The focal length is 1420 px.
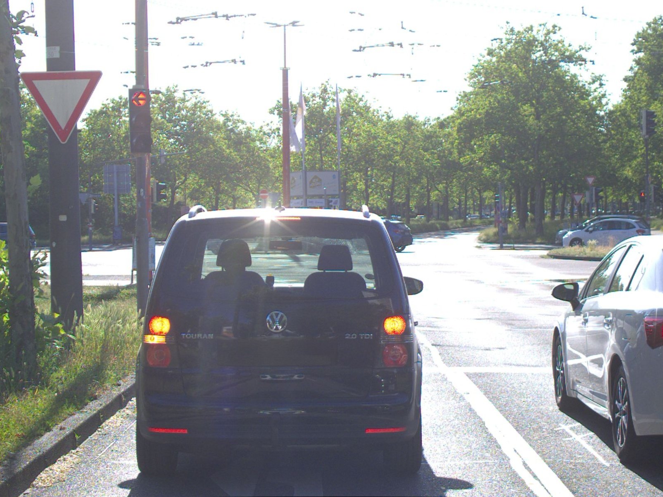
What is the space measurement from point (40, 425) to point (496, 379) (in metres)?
5.75

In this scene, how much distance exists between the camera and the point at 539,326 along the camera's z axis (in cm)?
2219

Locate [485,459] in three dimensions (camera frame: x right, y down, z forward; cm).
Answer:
(100, 135, 919)

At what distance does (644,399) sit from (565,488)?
0.80 metres

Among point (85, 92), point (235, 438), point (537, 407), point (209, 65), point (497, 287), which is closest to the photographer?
point (235, 438)

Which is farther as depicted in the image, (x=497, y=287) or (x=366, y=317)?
(x=497, y=287)

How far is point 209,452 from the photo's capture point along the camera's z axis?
8336 mm

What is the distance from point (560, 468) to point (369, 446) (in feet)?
5.05

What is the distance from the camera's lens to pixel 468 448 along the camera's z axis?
9.83 metres

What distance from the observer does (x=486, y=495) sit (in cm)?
806

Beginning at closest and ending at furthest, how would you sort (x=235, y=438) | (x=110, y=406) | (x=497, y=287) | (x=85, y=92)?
1. (x=235, y=438)
2. (x=110, y=406)
3. (x=85, y=92)
4. (x=497, y=287)

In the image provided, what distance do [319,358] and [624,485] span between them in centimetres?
199

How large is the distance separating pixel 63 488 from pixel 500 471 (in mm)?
2689

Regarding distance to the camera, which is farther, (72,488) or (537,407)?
(537,407)

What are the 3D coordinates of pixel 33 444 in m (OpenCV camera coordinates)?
(-1.91, 1.25, 9.10)

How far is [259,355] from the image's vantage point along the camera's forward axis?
318 inches

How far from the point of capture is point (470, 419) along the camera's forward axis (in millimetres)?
11257

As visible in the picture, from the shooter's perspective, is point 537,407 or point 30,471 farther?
point 537,407

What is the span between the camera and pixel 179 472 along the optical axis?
850 cm

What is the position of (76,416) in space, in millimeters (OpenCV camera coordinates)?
(-1856, 1212, 10335)

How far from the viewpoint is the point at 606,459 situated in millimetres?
9474

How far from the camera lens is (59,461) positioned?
876cm

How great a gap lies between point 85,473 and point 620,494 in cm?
314
